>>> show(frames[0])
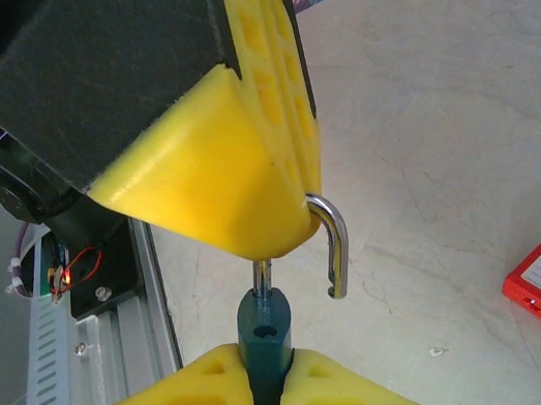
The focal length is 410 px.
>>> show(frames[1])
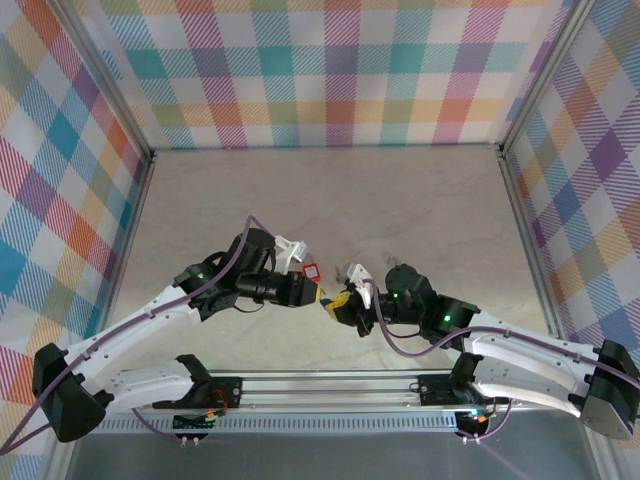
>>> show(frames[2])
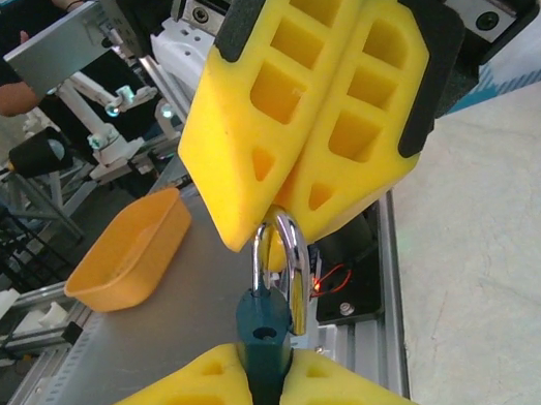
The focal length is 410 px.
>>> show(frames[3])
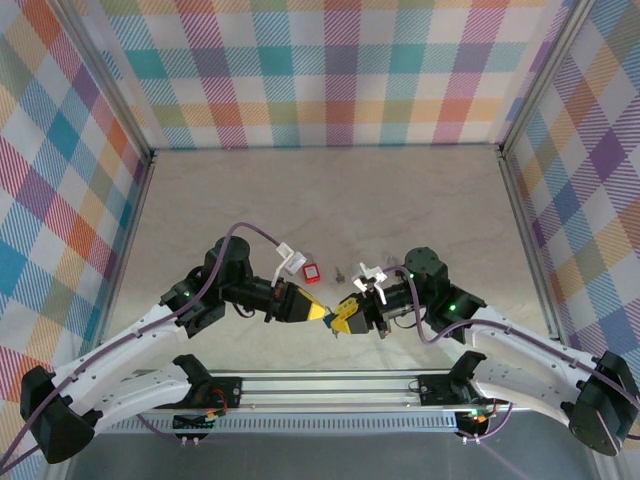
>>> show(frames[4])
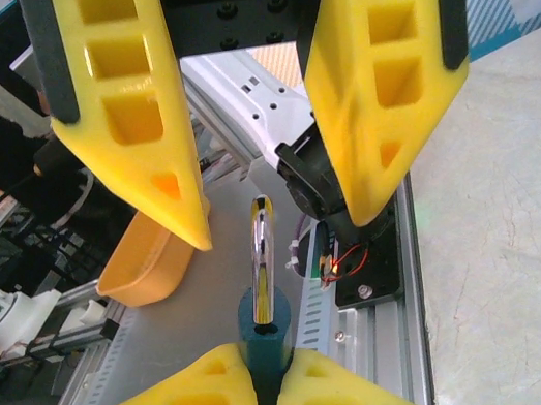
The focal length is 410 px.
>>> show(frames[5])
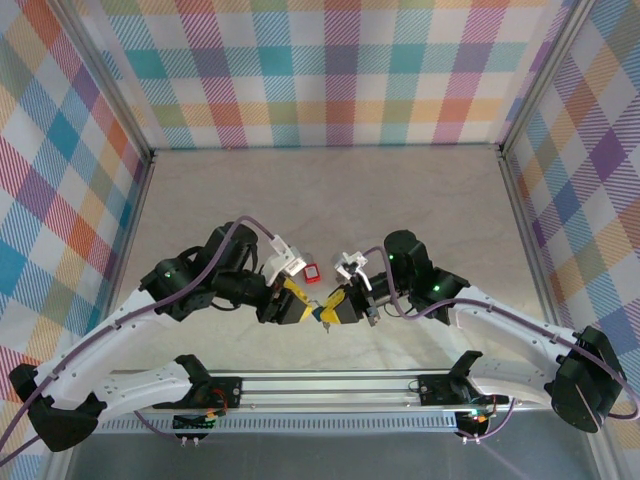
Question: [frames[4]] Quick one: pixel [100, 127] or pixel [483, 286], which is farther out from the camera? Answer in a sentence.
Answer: Out of pixel [483, 286] and pixel [100, 127], the one further from the camera is pixel [483, 286].

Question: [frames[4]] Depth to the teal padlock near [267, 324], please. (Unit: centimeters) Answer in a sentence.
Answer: The teal padlock near [267, 324] sits 8.0 cm from the camera.

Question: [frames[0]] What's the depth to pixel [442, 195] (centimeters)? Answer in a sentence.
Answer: Pixel [442, 195] has a depth from the camera of 33.2 cm.

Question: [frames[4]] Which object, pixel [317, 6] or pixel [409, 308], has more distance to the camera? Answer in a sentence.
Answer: Of the pair pixel [317, 6] and pixel [409, 308], the one farther out is pixel [409, 308].

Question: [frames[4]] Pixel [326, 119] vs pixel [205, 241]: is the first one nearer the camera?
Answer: No

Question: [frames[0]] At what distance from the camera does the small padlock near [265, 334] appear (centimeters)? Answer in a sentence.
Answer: As far as I can tell, the small padlock near [265, 334] is 8.2 cm from the camera.

